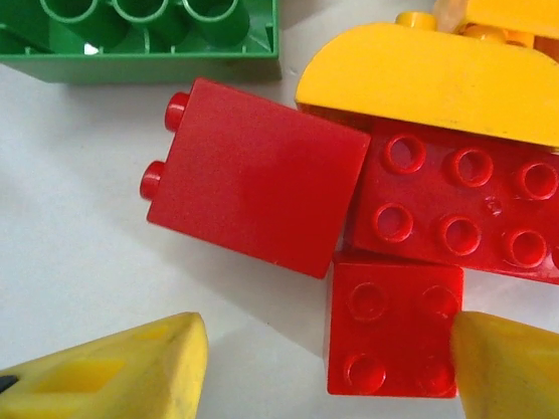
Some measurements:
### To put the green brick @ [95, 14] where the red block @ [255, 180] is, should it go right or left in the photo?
Right

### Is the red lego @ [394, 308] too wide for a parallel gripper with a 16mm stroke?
Yes

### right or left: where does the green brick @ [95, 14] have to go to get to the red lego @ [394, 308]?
Right

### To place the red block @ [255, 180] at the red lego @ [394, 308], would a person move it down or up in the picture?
Down

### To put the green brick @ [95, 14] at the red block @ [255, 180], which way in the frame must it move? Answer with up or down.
Down

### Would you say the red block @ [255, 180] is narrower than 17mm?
No

